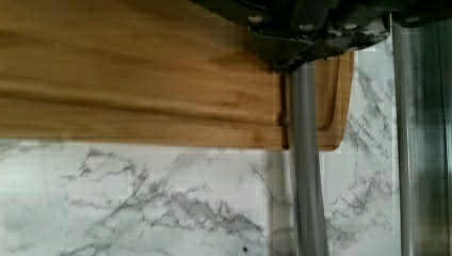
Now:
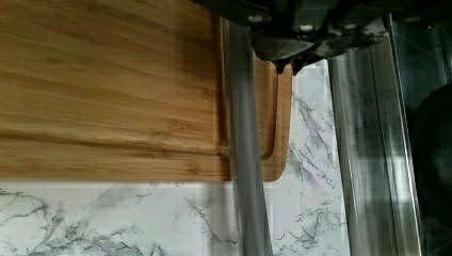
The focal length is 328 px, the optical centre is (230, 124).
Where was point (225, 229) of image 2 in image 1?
[283, 192]
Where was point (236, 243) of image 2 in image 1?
[292, 205]
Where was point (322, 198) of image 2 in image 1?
[376, 168]
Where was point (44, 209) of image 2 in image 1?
[131, 168]
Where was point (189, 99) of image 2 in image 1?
[254, 71]
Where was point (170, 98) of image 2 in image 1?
[237, 71]
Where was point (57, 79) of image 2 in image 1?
[142, 54]
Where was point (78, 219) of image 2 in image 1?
[159, 177]
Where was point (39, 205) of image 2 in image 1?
[128, 164]
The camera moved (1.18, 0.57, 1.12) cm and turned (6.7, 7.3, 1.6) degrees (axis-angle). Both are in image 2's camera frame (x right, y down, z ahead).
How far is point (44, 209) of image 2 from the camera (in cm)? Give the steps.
In image 1: (131, 168)
Lens distortion: small
Without the rotation = (131, 168) rotated by (-6.7, -7.3, -1.6) degrees = (82, 215)
Shift in x = 82 − 44 = 38 px
Pixels from centre = 82 − 230 = -148 px
Depth = (focal length × move right − pixels from centre × move ahead) / shift = (328 × 1.18 − (-148) × 1.12) / 38 = (387.04 − (-165.76)) / 38 = 552.8 / 38 = 14.5 cm
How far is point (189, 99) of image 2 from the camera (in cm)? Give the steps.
In image 1: (254, 71)
Lens distortion: small
Without the rotation = (254, 71) rotated by (-6.7, -7.3, -1.6) degrees = (211, 110)
Shift in x = 211 − 189 = 22 px
Pixels from centre = 211 − 230 = -19 px
Depth = (focal length × move right − pixels from centre × move ahead) / shift = (328 × 1.18 − (-19) × 1.12) / 22 = (387.04 − (-21.28)) / 22 = 408.32 / 22 = 18.6 cm
